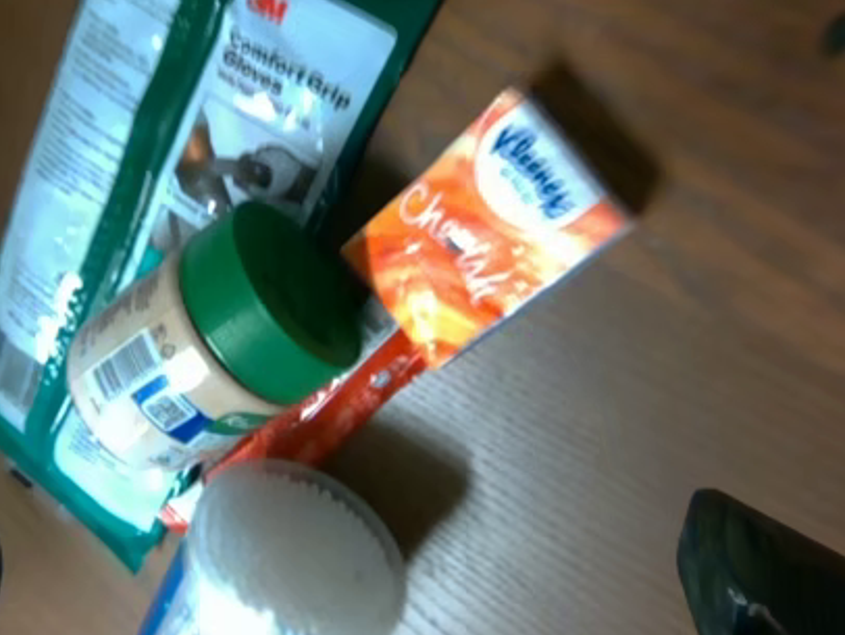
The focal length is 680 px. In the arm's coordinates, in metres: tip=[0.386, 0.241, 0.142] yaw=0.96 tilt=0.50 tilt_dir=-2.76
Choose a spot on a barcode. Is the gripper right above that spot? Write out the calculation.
Barcode: pixel (11, 367)
Where the gripper would land: (513, 345)
Gap right in the picture ≈ -0.231 m
Gap up in the picture ≈ -0.031 m
Picture right, in the arm's axes = (cos(yaw), sin(yaw)) = (cos(0.96), sin(0.96)) = (0.574, 0.819)
Picture up, in the arm's axes = (-sin(yaw), cos(yaw)) = (-0.819, 0.574)
Move = gap right × picture right + gap up × picture up = -0.231 × (0.574, 0.819) + (-0.031) × (-0.819, 0.574) = (-0.107, -0.207) m
New position = tip + move = (0.386, 0.241) + (-0.107, -0.207) = (0.279, 0.034) m
Distance to move = √((-0.107)² + (-0.207)²) = 0.233 m
Lined up (within 0.02 m)? 0.233 ≥ 0.02, so no
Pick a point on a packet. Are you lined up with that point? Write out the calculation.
Packet: pixel (506, 217)
Where the gripper would land: (513, 345)
Gap right in the picture ≈ 0.001 m
Gap up in the picture ≈ 0.044 m
Picture right, in the arm's axes = (cos(yaw), sin(yaw)) = (cos(0.96), sin(0.96)) = (0.574, 0.819)
Picture up, in the arm's axes = (-sin(yaw), cos(yaw)) = (-0.819, 0.574)
Move = gap right × picture right + gap up × picture up = 0.001 × (0.574, 0.819) + 0.044 × (-0.819, 0.574) = (-0.035, 0.026) m
New position = tip + move = (0.386, 0.241) + (-0.035, 0.026) = (0.351, 0.267) m
Distance to move = √((-0.035)² + 0.026²) = 0.044 m
Lined up (within 0.02 m)? 0.044 ≥ 0.02, so no
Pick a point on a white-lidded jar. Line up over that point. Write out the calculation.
White-lidded jar: pixel (275, 611)
Where the gripper would land: (513, 345)
Gap right in the picture ≈ -0.060 m
Gap up in the picture ≈ -0.081 m
Picture right, in the arm's axes = (cos(yaw), sin(yaw)) = (cos(0.96), sin(0.96)) = (0.574, 0.819)
Picture up, in the arm's axes = (-sin(yaw), cos(yaw)) = (-0.819, 0.574)
Move = gap right × picture right + gap up × picture up = -0.060 × (0.574, 0.819) + (-0.081) × (-0.819, 0.574) = (0.032, -0.096) m
New position = tip + move = (0.386, 0.241) + (0.032, -0.096) = (0.418, 0.145) m
Distance to move = √(0.032² + (-0.096)²) = 0.101 m
Lined up before moving (within 0.02 m)? 0.101 ≥ 0.02, so no
